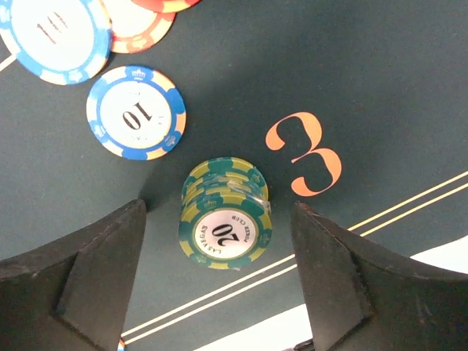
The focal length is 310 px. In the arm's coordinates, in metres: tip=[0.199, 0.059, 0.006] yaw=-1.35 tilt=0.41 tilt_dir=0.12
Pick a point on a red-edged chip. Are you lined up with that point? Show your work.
Red-edged chip: pixel (139, 27)
Going straight down, the gripper lands at: (218, 208)
Error right in the picture ≈ -0.030 m
Error up in the picture ≈ 0.078 m
Picture right, in the arm's axes = (cos(yaw), sin(yaw)) = (cos(-1.35), sin(-1.35)) = (0.219, -0.976)
Picture up, in the arm's axes = (-sin(yaw), cos(yaw)) = (0.976, 0.219)
Move = error right × picture right + error up × picture up = -0.030 × (0.219, -0.976) + 0.078 × (0.976, 0.219) = (0.070, 0.046) m
Target = tip + move = (0.199, 0.059) + (0.070, 0.046) = (0.269, 0.105) m
Length of the move = √(0.070² + 0.046²) = 0.084 m
Lined up (within 0.02 m)? 0.084 ≥ 0.02, so no
